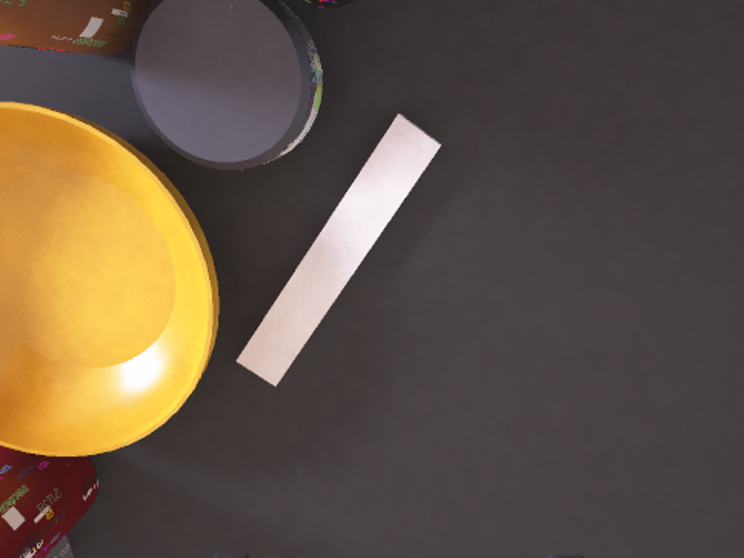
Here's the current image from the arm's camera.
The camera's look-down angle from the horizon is 74°.
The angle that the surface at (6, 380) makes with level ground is 39°.
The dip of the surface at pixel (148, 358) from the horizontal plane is 27°.
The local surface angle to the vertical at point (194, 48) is 90°.
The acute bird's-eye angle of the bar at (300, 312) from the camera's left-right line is 56°.
